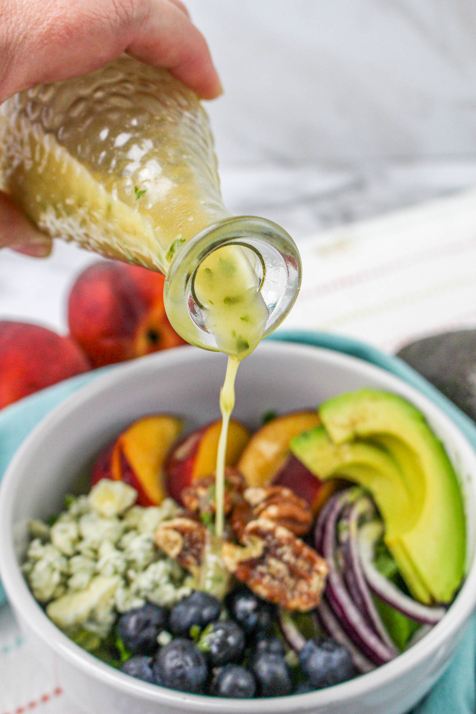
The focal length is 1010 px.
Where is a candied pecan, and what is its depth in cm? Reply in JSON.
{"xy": [277, 565], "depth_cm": 28.3}
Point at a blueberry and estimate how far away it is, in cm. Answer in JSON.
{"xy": [325, 663], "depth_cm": 27.0}
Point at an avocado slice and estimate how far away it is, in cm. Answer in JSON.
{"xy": [419, 477], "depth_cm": 30.4}
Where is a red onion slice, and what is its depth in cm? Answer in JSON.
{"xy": [340, 590], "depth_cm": 28.9}
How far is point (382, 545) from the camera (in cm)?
30.3
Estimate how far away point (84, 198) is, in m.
0.251
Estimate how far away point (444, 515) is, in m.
0.289
